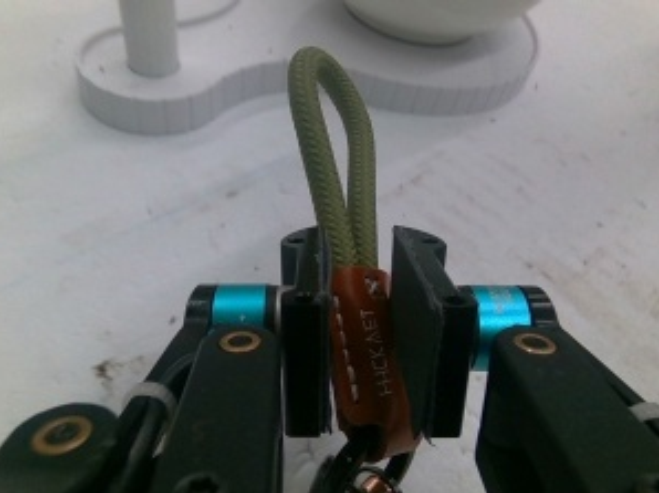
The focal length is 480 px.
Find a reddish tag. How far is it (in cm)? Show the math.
Location: (372, 405)
Edge pixels: (348, 268), (382, 458)
Size in the image = sqrt((382 - 348)**2 + (458 - 268)**2) = 193 px
Real size ~ 4.0 cm
Distance = focal length * real size / size in the image = 480 * 4.0 / 193 = 9.9 cm
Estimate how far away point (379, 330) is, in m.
0.099
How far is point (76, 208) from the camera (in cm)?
15.9
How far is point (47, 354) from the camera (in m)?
0.128
